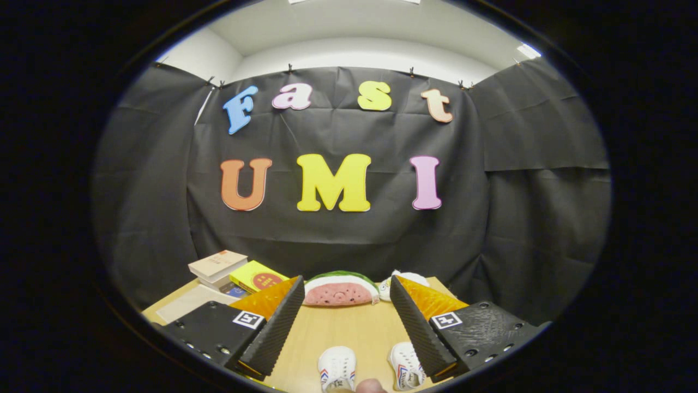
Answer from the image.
Need the farther of the surface at column 411, row 121 and the yellow book at column 258, row 277 from the camera. The surface at column 411, row 121.
camera to the wooden table at column 349, row 330 distance pls
Give it in cm. About 39.1 cm.
Is the surface at column 381, row 84 in front of the watermelon-slice plush at column 340, row 289, as seen from the camera? (Y/N) N.
Give me the range from the camera to the surface at column 245, row 275. Give it in cm. About 52.2 cm.
Check: the surface at column 298, row 149 nearer than 200 cm to camera? (Y/N) Y.
Find the distance between the surface at column 209, row 201 and the camera. Give it in cm. About 77.8 cm.
